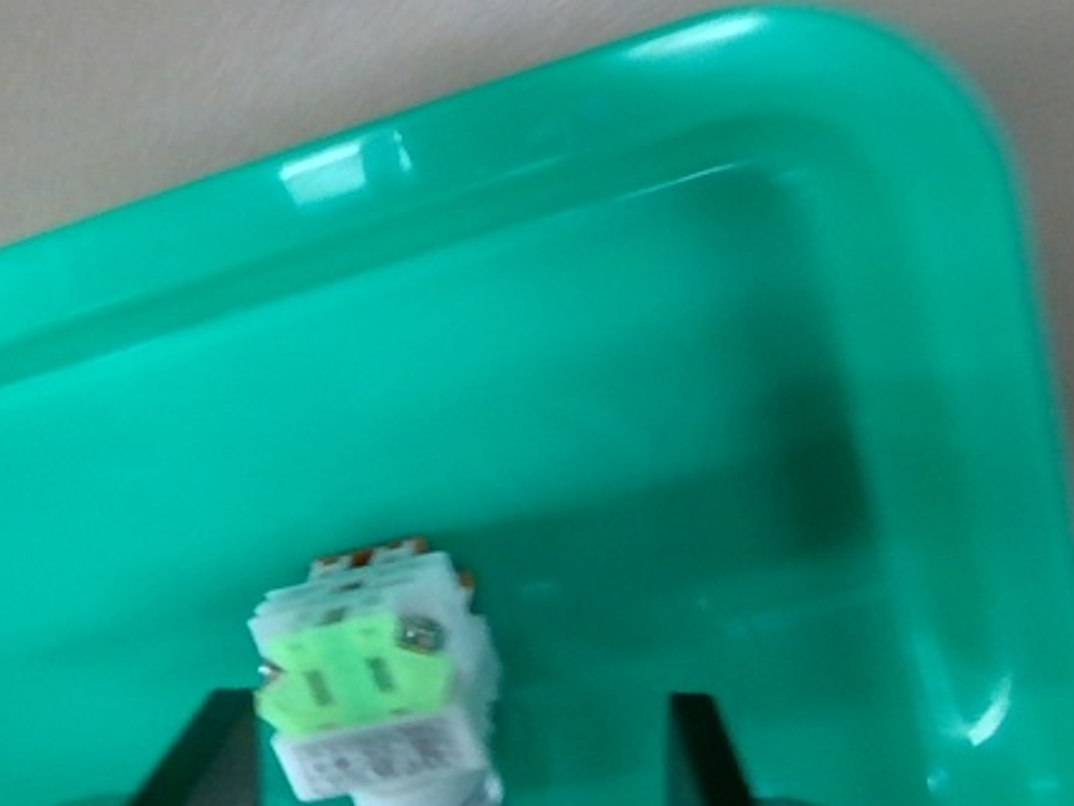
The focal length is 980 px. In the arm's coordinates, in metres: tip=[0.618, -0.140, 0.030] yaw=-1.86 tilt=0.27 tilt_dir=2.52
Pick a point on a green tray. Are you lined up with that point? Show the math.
Green tray: at (653, 322)
Where the gripper would land: (468, 702)
Offset right in the image ≈ 0.032 m
Offset up in the image ≈ 0.062 m
Image right, in the arm's axes = (cos(yaw), sin(yaw)) = (cos(-1.86), sin(-1.86)) = (-0.285, -0.958)
Image up, in the arm's axes = (-sin(yaw), cos(yaw)) = (0.958, -0.285)
Move = offset right × image right + offset up × image up = 0.032 × (-0.285, -0.958) + 0.062 × (0.958, -0.285) = (0.050, -0.048) m
Goal = tip + move = (0.618, -0.140) + (0.050, -0.048) = (0.668, -0.188) m
Distance to move = √(0.050² + (-0.048)²) = 0.069 m
Lined up (within 0.02 m)? 0.069 ≥ 0.02, so no
